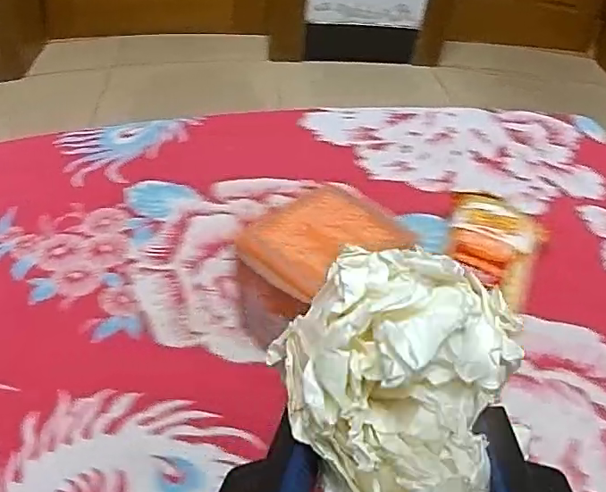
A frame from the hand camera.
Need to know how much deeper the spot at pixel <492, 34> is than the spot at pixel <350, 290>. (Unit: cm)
Depth difference is 176.0 centimetres.
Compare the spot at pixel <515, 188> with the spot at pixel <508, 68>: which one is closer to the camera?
The spot at pixel <515, 188>.
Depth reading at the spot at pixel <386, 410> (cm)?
The camera is 9.8 centimetres from the spot at pixel <386, 410>.
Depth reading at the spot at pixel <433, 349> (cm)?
I'd say 9.6 centimetres.
